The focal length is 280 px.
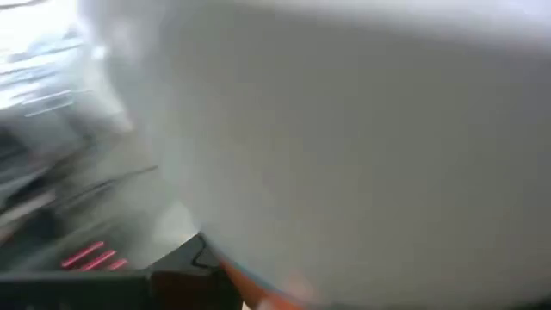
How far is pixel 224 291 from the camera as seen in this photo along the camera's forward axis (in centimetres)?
6.3

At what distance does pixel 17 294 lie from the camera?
0.04m

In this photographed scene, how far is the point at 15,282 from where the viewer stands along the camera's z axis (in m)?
0.04

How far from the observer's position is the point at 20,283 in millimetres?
35

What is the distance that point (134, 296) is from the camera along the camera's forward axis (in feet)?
0.12

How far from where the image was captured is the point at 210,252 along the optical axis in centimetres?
6.5

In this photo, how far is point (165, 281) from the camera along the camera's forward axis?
3.9 centimetres

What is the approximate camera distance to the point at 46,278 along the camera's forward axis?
0.04m

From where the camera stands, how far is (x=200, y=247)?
6.8 cm
